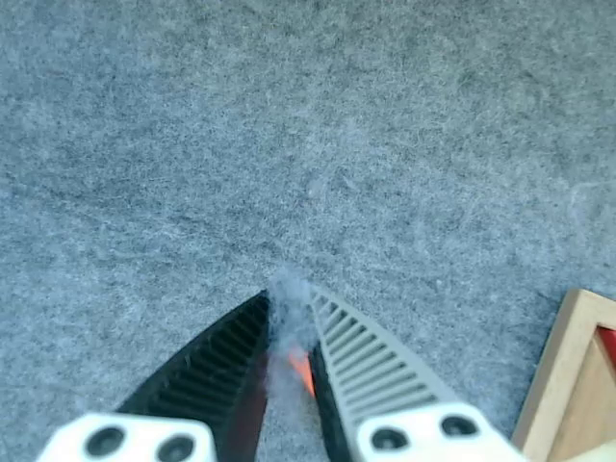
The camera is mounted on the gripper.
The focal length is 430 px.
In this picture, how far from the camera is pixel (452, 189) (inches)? It's roughly 6.5 inches from the lens.
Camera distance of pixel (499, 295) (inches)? Around 6.4 inches.
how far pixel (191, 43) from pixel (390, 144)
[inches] Around 3.3 inches, point to point.
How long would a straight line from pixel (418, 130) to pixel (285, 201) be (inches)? I'd say 2.3 inches.
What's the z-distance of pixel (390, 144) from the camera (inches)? 6.5 inches from the camera.
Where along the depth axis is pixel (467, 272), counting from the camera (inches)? 6.4 inches, roughly.
